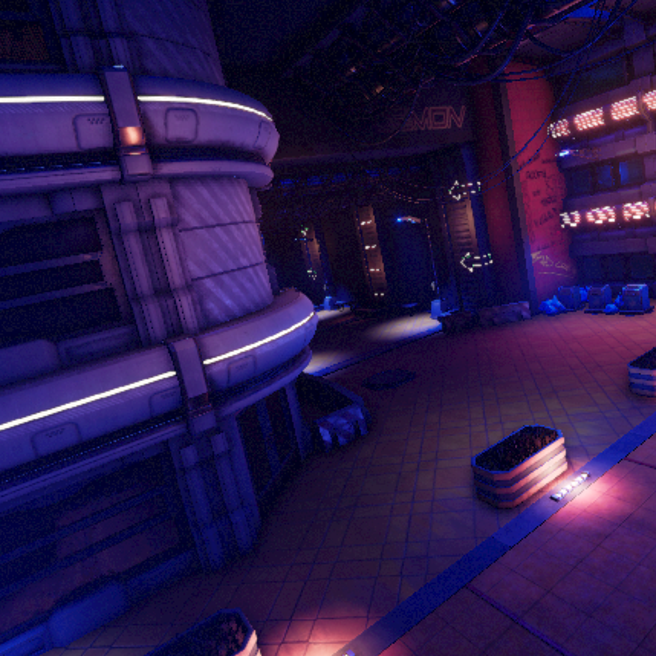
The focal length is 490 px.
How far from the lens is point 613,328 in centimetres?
1932

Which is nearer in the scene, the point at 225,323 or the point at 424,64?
the point at 225,323

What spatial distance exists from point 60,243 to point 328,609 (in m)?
7.84

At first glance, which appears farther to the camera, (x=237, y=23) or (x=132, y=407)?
(x=237, y=23)

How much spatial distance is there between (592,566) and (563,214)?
21.1 metres

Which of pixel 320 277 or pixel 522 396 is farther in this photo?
pixel 320 277

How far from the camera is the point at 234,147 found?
10.2 metres

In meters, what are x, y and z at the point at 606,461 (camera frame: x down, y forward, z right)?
(2.93, 10.51, 6.21)

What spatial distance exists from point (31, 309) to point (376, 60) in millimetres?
12519

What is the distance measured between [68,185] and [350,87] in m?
13.0

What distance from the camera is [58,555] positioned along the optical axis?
9567 mm

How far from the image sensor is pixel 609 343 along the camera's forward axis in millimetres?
17691

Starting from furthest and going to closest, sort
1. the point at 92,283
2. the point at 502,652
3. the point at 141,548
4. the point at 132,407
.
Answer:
the point at 141,548
the point at 92,283
the point at 132,407
the point at 502,652

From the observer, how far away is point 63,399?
824 centimetres

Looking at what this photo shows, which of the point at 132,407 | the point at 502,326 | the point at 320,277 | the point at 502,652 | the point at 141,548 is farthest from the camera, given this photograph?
the point at 320,277

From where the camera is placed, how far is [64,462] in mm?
8661

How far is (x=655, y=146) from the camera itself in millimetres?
20090

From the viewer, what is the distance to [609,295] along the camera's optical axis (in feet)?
71.9

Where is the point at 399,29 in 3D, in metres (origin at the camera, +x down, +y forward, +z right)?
(-8.88, 13.83, 2.17)

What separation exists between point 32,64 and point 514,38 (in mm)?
10695

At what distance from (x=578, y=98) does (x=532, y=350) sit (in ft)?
46.0

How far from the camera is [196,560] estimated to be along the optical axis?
10518 millimetres

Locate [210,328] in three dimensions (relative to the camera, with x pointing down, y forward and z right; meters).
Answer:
(-0.04, 10.14, -2.31)
